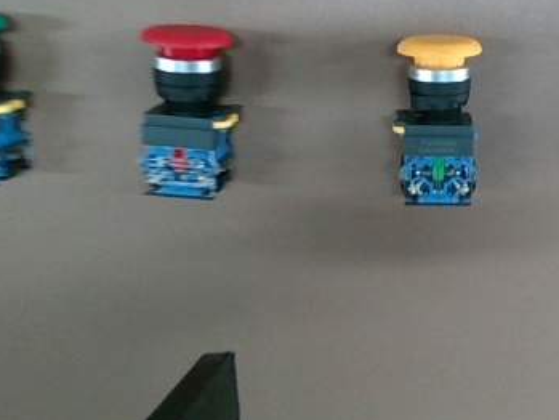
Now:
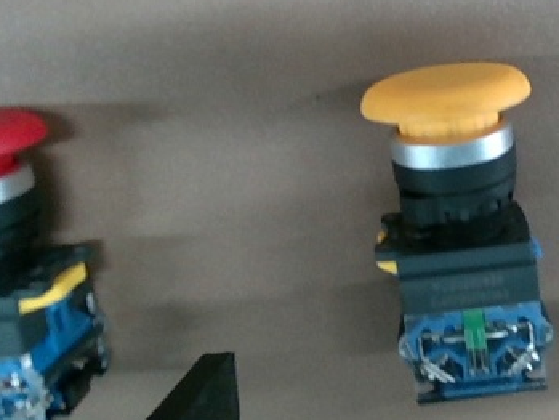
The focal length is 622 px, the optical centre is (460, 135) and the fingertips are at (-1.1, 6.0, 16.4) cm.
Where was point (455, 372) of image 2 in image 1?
[425, 190]
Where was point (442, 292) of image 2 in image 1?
[425, 145]
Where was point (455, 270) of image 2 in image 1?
[433, 135]
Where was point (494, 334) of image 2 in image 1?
[448, 172]
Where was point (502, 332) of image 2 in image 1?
[452, 172]
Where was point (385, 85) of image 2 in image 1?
[410, 39]
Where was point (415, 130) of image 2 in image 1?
[422, 61]
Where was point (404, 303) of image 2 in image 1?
[405, 149]
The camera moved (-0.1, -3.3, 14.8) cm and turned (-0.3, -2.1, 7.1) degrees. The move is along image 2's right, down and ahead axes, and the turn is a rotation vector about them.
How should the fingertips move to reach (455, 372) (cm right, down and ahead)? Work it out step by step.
In image 1: (425, 190)
Lens distortion: small
Corrected for the turn = (425, 190) rotated by (0.3, 2.1, -7.1) degrees = (455, 189)
Parallax in y = 189 - 372 = -183 px
Pixels from centre = 189 - 135 = 54 px
Depth = (focal length · move down - pixels from centre · move ahead) / parallax = (622 · (-3.3) - 54 · 14.8) / (-183) = (-2052.6 - 799.2) / (-183) = -2851.8 / (-183) = 15.6 cm
Right of the camera = (x - centre x) · depth / focal length = (455 - 460) · 15.6 / 622 = -0.1 cm
Down from the camera = (y - centre y) · depth / focal length = (372 - 135) · 15.6 / 622 = 5.9 cm
From the fingertips = (right, down, depth) - fingertips = (-0.1, 5.9, 15.6) - (-1.1, 6.0, 16.4) = (1.0, -0.1, -0.8) cm
If I closed now, would that point be between the fingertips? yes
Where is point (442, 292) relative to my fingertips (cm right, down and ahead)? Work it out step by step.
In image 1: (425, 145)
Lens distortion: small
Corrected for the turn = (425, 145) rotated by (0.3, 2.1, -7.1) degrees = (449, 145)
Parallax in y = 145 - 292 = -147 px
Pixels from centre = 145 - 135 = 10 px
Depth = (focal length · move down - pixels from centre · move ahead) / parallax = (622 · (-3.3) - 10 · 14.8) / (-147) = (-2052.6 - 148) / (-147) = -2200.6 / (-147) = 15.0 cm
Right of the camera = (x - centre x) · depth / focal length = (442 - 460) · 15.0 / 622 = -0.4 cm
Down from the camera = (y - centre y) · depth / focal length = (292 - 135) · 15.0 / 622 = 3.8 cm
From the fingertips = (right, down, depth) - fingertips = (-0.4, 3.8, 15.0) - (-1.1, 6.0, 16.4) = (0.7, -2.2, -1.4) cm
If I closed now, would that point be between the fingertips? no
